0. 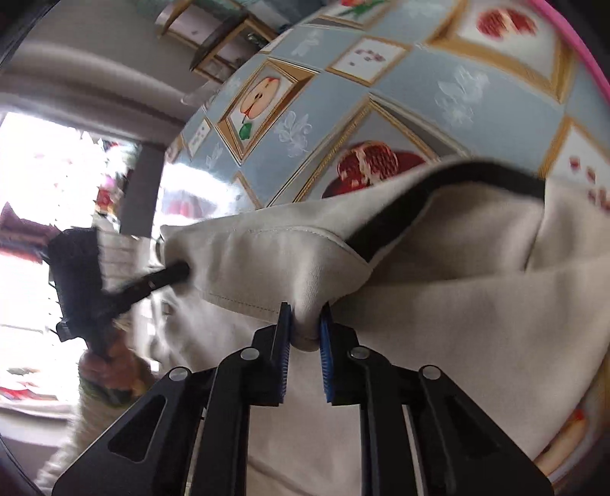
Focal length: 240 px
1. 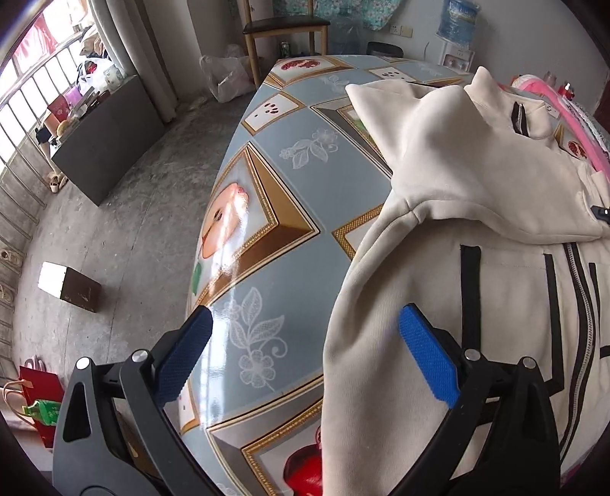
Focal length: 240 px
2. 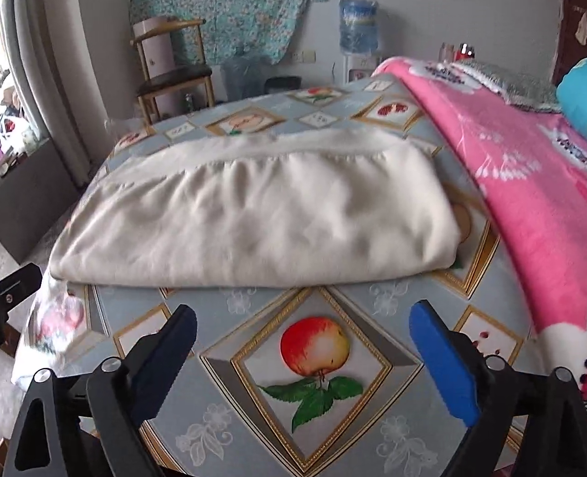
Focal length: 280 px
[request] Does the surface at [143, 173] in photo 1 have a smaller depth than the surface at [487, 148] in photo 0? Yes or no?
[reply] no
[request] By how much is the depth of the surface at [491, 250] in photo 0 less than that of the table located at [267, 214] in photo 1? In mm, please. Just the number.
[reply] 78
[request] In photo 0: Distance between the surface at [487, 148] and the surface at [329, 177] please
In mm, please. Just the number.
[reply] 118
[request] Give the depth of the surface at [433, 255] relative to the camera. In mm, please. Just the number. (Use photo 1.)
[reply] 137
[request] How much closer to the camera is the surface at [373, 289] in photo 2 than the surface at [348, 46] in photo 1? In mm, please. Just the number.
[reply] 882
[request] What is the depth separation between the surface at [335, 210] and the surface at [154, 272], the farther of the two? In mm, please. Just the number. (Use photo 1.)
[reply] 514
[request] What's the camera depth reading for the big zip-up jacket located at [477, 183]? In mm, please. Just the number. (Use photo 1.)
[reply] 141
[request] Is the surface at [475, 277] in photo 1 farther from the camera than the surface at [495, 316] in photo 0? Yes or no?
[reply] yes
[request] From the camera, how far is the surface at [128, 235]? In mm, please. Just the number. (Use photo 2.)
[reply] 298
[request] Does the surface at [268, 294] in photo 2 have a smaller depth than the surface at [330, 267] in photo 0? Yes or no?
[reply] no
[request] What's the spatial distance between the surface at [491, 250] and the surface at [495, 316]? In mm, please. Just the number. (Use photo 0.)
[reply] 32
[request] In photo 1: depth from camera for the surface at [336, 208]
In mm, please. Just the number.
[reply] 164
